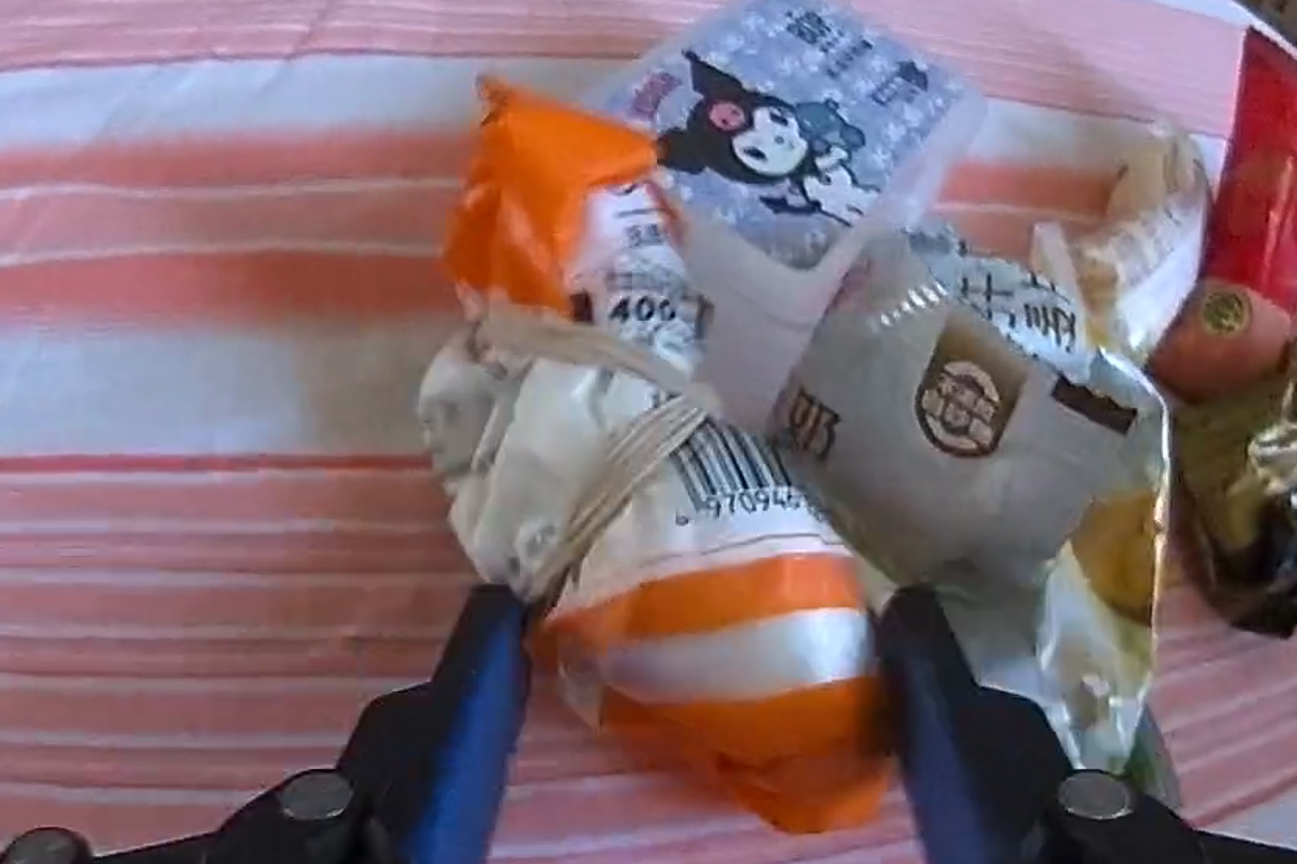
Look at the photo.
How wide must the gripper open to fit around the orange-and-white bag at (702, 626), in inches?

Close to 1.4 inches.

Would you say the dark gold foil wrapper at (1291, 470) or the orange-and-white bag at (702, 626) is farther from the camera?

It's the dark gold foil wrapper.

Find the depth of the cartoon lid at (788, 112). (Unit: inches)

The cartoon lid at (788, 112) sits about 6.8 inches away.

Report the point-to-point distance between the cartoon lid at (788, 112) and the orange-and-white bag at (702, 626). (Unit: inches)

Looks like 4.1 inches.

